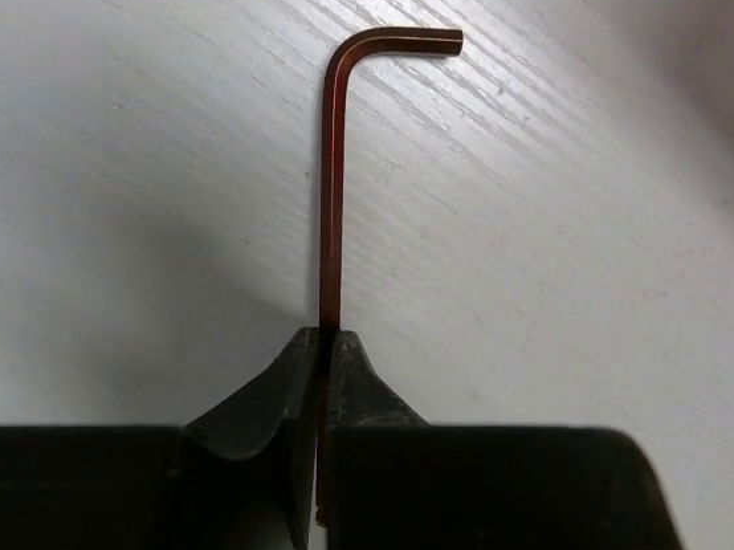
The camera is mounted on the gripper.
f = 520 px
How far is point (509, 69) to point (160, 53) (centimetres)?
The distance is about 9.1 cm.
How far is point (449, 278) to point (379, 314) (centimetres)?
The distance is about 2.4 cm.
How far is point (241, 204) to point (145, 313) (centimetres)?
The distance is about 4.3 cm.
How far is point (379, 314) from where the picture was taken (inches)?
Roughly 6.2 in from the viewpoint.
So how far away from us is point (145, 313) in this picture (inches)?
5.8 in or so.
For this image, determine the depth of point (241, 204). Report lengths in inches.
Point (241, 204) sits about 5.6 in away.
